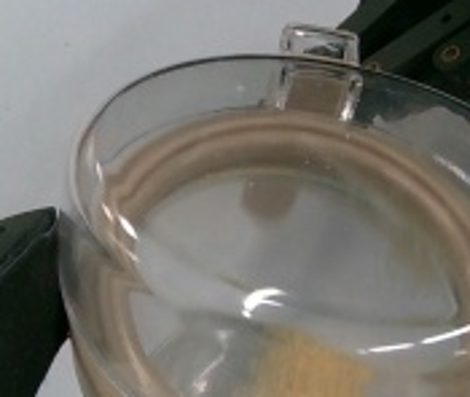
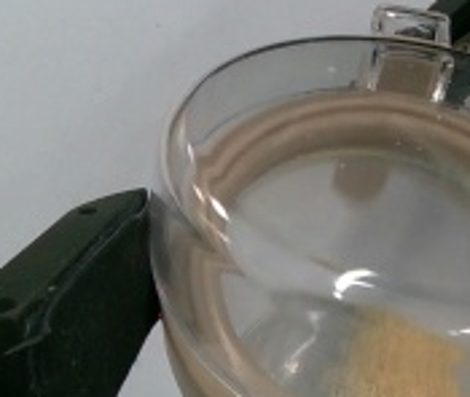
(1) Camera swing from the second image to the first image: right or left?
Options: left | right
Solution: right
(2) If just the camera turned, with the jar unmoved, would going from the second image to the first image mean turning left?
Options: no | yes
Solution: no
